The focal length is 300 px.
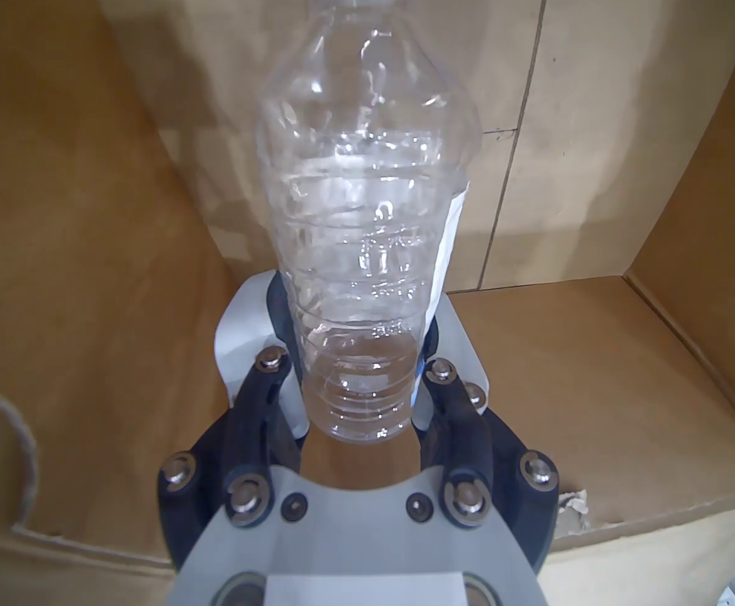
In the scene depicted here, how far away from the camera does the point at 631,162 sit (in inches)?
6.37

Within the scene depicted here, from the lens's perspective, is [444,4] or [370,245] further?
[444,4]

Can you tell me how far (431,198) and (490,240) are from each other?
140 mm

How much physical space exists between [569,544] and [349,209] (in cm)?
16.5

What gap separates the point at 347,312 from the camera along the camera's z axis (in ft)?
0.29

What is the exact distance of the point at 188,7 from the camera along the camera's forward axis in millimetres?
102

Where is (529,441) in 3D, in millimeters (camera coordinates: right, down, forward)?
(84, 71, 151)

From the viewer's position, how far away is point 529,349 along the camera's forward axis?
0.616ft

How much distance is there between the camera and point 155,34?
107 mm

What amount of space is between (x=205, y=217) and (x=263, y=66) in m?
0.09

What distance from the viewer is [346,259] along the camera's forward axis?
7.9 centimetres

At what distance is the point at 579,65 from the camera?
128 mm

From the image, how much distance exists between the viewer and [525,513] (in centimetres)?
5.8

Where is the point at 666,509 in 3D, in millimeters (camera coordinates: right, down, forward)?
(138, 95, 124)

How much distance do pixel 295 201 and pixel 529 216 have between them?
0.17 meters

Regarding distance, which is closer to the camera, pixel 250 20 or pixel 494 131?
pixel 250 20

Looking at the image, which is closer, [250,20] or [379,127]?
[379,127]

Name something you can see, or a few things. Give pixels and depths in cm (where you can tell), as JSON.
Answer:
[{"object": "clear plastic bottle", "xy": [367, 217]}, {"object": "box", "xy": [593, 390], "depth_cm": 16.5}]
